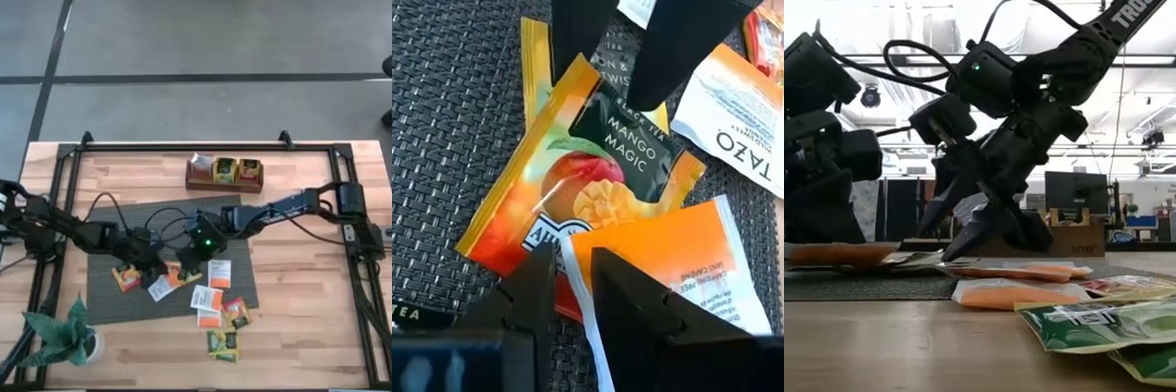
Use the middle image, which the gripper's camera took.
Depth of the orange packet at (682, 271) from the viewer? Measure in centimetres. 11.4 centimetres
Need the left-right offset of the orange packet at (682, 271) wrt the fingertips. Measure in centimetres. 3.5 centimetres right
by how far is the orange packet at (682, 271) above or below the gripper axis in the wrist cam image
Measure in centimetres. 0.6 centimetres down
